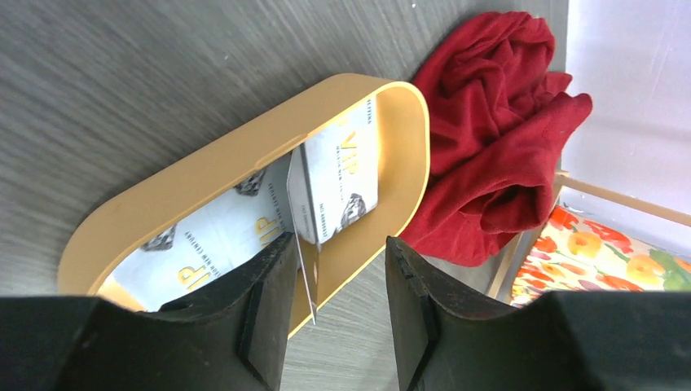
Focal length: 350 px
**How far into the scene is pixel (176, 248), counting from the camera, in millimetres?**
153 mm

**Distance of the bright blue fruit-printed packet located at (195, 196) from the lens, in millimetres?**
not in frame

**Tell me how far into the scene the tan oval tray located at (204, 155) sits, measured from the camera. I need it in millimetres.**
146 mm

**Of pixel (293, 326) and pixel (65, 33), which lies nearer to the camera?**
pixel (65, 33)

